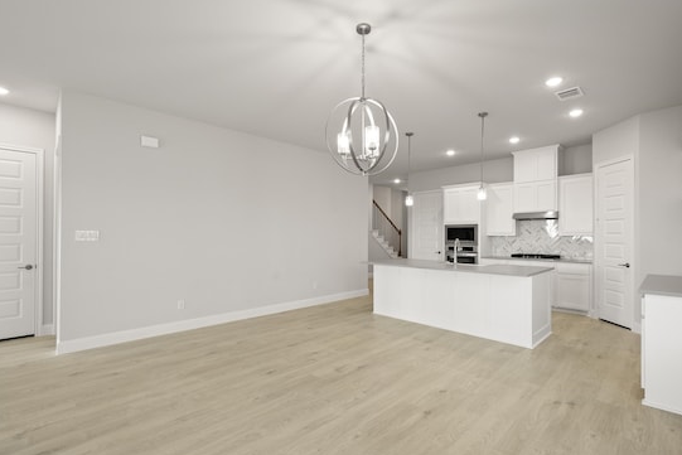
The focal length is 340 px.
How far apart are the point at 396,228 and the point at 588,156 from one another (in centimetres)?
665

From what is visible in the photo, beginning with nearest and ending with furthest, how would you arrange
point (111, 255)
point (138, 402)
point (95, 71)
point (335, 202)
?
point (138, 402)
point (95, 71)
point (111, 255)
point (335, 202)

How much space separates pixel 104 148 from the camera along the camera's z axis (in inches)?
176

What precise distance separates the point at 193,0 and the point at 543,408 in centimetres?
414

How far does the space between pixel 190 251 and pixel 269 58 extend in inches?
123

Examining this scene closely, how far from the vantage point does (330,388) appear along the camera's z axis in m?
3.02

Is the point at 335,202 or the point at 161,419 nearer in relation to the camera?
the point at 161,419

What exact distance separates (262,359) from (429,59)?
361 cm

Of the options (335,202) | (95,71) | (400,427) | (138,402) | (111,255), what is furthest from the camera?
(335,202)

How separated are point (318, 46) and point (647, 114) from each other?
469 centimetres

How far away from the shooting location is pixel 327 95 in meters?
4.17

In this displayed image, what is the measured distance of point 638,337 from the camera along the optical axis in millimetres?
4326

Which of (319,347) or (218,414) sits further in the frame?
(319,347)

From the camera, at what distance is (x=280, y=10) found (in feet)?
8.71

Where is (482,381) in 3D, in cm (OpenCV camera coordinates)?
(135, 146, 308)

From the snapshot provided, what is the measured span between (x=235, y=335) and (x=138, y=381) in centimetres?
150

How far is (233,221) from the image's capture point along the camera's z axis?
222 inches

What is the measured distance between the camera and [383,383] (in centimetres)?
308

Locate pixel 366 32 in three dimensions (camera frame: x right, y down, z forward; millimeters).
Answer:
(220, -1617, 2819)

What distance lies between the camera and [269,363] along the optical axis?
3.66 meters

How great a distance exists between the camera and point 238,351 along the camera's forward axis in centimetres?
410

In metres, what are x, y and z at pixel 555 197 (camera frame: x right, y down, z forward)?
(4.03, -0.56, 6.09)

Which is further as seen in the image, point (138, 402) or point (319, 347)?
point (319, 347)
